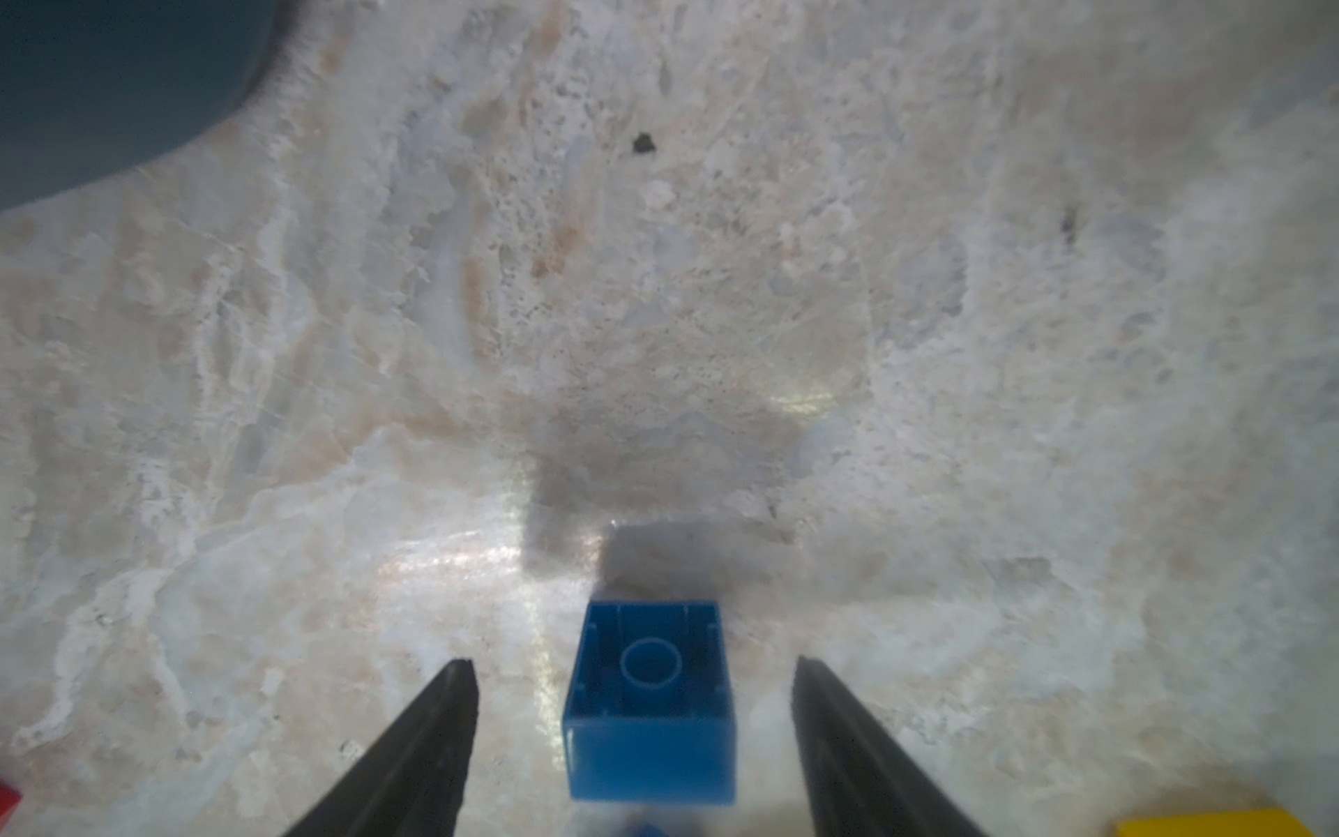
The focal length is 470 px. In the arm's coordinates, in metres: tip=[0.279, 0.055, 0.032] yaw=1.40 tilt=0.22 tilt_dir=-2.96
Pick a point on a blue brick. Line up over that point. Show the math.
Blue brick: at (648, 713)
Going straight down, the gripper lands at: (630, 685)
Gap right in the image ≈ 0.004 m
Gap up in the image ≈ 0.002 m
Image right, in the arm's axes = (cos(yaw), sin(yaw)) = (cos(1.40), sin(1.40)) = (0.170, 0.985)
Image up, in the arm's axes = (-sin(yaw), cos(yaw)) = (-0.985, 0.170)
Move = gap right · image right + gap up · image up = 0.004 · (0.170, 0.985) + 0.002 · (-0.985, 0.170) = (-0.001, 0.004) m
New position = tip + move = (0.279, 0.055) + (-0.001, 0.004) = (0.278, 0.059) m
Length of the move = √((-0.001)² + 0.004²) = 0.004 m
Lined up already (within 0.02 m)? 0.004 < 0.02, so yes
